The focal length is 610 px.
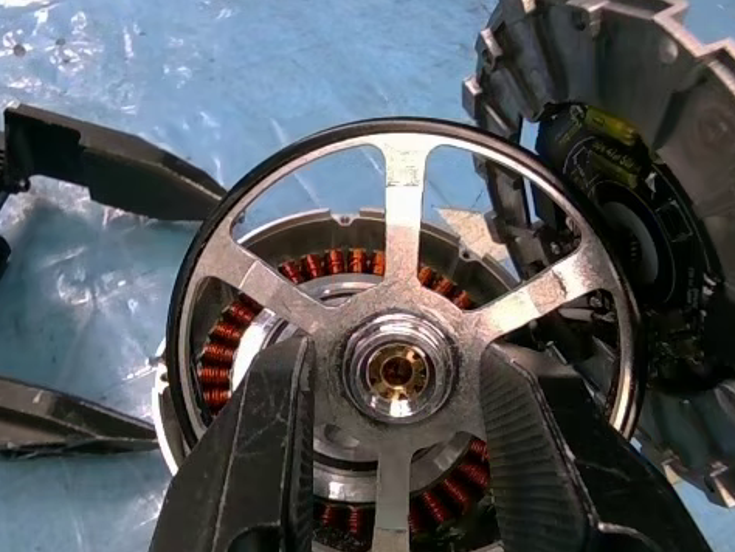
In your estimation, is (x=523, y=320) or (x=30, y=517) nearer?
(x=523, y=320)

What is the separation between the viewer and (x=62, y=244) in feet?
0.69

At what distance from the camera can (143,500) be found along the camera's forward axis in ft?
0.53

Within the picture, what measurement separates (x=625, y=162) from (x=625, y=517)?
0.189 ft

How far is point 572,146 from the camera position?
0.10 meters

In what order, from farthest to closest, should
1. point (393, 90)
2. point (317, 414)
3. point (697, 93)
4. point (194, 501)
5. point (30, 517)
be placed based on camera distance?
point (393, 90) → point (30, 517) → point (317, 414) → point (697, 93) → point (194, 501)

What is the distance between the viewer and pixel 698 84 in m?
0.08

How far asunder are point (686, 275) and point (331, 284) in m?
0.06

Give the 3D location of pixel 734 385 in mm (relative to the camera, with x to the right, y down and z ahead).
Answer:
(54, 16, 92)

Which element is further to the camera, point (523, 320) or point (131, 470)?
point (131, 470)

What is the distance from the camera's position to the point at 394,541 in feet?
0.34

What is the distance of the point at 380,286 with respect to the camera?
103 millimetres

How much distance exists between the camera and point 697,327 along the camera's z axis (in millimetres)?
97

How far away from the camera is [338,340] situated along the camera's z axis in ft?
0.33

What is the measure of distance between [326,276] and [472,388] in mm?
42

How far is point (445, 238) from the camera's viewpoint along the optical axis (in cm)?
13.6

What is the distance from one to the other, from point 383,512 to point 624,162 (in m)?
0.07

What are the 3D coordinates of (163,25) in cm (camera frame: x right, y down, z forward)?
(-9.8, -12.1, 29.0)

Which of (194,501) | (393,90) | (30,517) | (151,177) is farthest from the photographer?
(393,90)

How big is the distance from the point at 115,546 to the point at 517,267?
0.409 ft

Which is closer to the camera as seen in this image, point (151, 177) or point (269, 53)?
point (151, 177)

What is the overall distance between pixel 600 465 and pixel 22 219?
0.706 feet

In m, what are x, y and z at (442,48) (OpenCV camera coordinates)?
(0.035, -0.106, 0.289)
